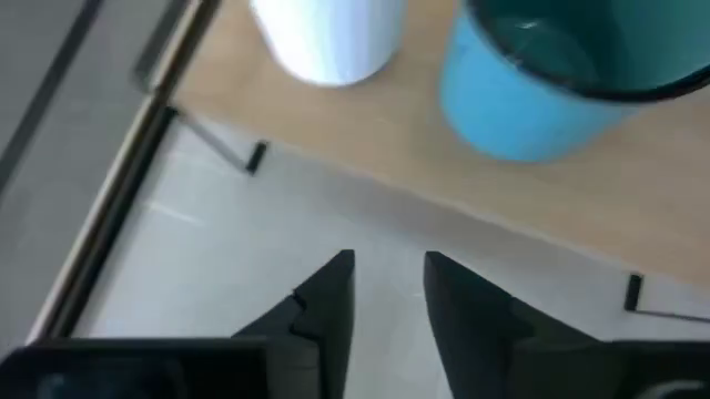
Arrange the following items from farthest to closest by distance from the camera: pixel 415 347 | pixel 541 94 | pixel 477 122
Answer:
pixel 415 347 → pixel 477 122 → pixel 541 94

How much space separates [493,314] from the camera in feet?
0.219

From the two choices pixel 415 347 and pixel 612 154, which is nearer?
pixel 612 154

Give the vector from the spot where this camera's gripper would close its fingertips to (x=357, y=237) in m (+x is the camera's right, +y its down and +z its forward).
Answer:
(-0.010, 0.020, 0.288)

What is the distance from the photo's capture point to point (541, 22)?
21.8 centimetres

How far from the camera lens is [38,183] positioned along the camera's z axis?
1.266 m

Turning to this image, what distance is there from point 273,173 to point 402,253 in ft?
0.575

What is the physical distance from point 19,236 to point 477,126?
160.1 centimetres

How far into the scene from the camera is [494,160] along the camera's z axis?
0.244m

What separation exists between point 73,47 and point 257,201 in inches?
61.03

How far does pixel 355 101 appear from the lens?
236 millimetres

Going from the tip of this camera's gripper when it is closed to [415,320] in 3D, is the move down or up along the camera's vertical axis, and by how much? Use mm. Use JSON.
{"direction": "down", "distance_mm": 100}

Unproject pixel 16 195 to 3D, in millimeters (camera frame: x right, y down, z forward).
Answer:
(-1209, -25, 1257)

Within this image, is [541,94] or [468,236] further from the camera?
[468,236]

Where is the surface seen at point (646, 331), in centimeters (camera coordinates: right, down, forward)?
(28.6, 12.8, 35.2)

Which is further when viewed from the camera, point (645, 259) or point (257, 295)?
point (257, 295)

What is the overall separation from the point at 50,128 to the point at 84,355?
1.731m

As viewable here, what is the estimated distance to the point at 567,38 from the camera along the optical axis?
0.216 m

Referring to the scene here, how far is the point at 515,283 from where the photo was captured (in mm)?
371

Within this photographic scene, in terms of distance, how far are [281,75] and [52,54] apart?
1.725 meters

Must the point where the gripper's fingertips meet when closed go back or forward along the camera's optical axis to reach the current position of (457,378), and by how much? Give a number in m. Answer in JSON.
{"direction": "back", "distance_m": 0.030}

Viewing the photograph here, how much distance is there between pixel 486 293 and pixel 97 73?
1752mm

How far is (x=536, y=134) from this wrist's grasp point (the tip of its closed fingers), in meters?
0.103

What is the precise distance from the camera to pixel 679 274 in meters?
0.222

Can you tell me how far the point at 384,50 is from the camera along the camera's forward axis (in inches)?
8.05

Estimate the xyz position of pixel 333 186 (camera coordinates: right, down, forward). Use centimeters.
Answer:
(-2.9, -1.8, 41.6)

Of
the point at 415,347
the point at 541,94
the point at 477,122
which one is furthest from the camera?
the point at 415,347
